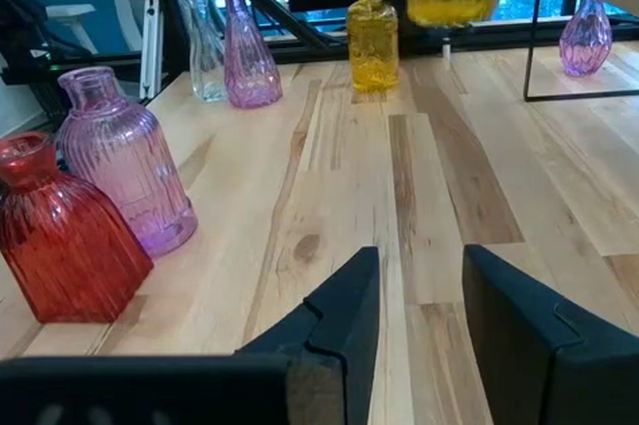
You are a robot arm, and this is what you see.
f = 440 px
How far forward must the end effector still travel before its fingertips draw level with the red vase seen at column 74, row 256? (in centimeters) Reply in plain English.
The forward distance from the fingertips along the gripper's axis to the red vase seen at column 74, row 256 is 12.3 centimeters.
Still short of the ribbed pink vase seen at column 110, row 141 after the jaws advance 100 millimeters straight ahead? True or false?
true
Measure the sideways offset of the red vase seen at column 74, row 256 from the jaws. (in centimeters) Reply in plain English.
Lining my fingers up with the red vase seen at column 74, row 256 takes a sideways move of 18.7 centimeters to the left.
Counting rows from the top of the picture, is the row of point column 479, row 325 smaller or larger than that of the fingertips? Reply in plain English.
The row number is larger for point column 479, row 325.
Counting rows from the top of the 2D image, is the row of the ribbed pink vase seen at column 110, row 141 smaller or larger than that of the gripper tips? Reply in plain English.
The row number is smaller for the ribbed pink vase seen at column 110, row 141.
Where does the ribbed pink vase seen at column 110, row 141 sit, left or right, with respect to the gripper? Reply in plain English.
To reach the ribbed pink vase seen at column 110, row 141, the hand has to go left.
